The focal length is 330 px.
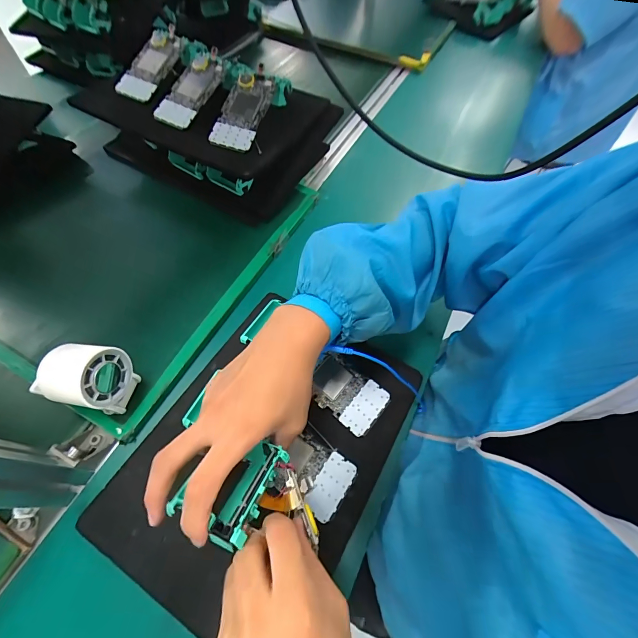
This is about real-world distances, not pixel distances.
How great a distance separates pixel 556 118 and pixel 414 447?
1354 millimetres

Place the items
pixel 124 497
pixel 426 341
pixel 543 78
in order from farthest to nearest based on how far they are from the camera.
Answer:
1. pixel 543 78
2. pixel 426 341
3. pixel 124 497

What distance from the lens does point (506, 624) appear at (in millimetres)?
203

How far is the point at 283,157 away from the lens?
1.862 feet

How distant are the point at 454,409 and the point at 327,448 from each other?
0.148 metres

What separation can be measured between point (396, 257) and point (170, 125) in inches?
16.86

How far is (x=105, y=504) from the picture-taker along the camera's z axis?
34.4 cm

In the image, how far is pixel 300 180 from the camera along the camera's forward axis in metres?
0.602

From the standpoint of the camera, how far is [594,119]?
1.140 meters

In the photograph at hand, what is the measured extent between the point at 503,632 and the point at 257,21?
4.159ft

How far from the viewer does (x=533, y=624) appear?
7.35 inches

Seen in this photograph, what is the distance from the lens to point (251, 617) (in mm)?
162

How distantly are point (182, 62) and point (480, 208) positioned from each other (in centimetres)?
57.4

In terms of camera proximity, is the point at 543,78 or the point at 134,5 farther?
the point at 543,78

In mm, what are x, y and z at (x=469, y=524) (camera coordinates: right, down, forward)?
(120, 163, 258)

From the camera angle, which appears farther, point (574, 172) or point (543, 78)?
point (543, 78)

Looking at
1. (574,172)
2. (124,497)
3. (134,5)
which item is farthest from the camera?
(134,5)

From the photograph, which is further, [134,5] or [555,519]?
[134,5]

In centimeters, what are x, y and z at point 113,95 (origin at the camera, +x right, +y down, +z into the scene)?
(-33.1, -36.1, 52.6)

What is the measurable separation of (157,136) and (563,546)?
633 mm

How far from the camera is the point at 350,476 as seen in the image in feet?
1.183

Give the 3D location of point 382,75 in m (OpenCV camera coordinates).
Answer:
(0.193, -0.743, 0.992)

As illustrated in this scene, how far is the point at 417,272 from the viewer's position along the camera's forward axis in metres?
0.354
